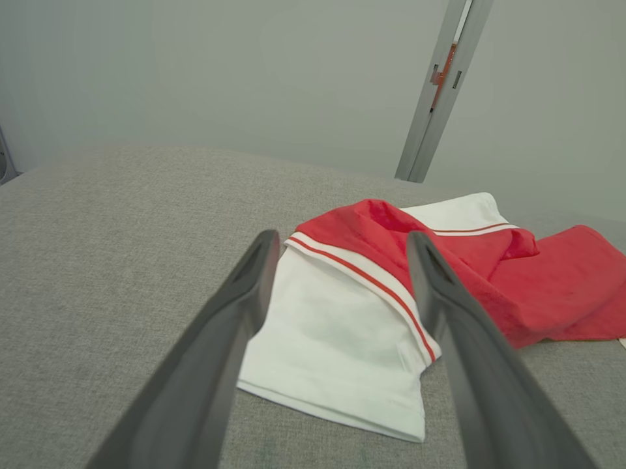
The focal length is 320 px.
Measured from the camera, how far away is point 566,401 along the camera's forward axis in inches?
7.84

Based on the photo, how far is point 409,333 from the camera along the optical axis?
200 millimetres

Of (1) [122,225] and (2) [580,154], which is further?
(2) [580,154]

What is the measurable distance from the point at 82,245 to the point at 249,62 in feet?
1.75

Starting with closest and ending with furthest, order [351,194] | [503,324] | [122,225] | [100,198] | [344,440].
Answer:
[344,440], [503,324], [122,225], [100,198], [351,194]

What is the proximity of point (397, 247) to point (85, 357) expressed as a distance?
20.8cm

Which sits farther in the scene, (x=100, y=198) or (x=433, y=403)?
(x=100, y=198)

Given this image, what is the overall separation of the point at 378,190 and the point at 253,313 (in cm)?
34.9

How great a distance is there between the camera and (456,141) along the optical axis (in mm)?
704

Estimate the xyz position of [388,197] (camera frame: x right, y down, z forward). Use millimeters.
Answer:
(95, -47, 393)

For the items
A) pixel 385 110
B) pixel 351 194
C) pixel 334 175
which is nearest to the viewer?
pixel 351 194

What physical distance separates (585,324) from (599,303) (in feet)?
0.07

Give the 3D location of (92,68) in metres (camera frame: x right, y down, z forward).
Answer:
(-0.472, -0.355, 0.676)

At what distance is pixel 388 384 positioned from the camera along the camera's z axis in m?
0.19

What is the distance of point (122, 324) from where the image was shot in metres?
0.21

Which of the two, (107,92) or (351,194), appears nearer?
(351,194)

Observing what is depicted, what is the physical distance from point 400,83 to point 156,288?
61.9 centimetres

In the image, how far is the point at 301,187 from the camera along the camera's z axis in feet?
1.23

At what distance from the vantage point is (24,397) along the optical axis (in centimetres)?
16.8

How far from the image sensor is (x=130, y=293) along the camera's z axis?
225 mm

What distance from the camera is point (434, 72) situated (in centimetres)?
62.6

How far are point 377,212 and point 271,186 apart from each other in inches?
6.17

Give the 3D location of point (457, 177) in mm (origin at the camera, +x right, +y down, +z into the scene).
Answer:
(354, -141, 754)
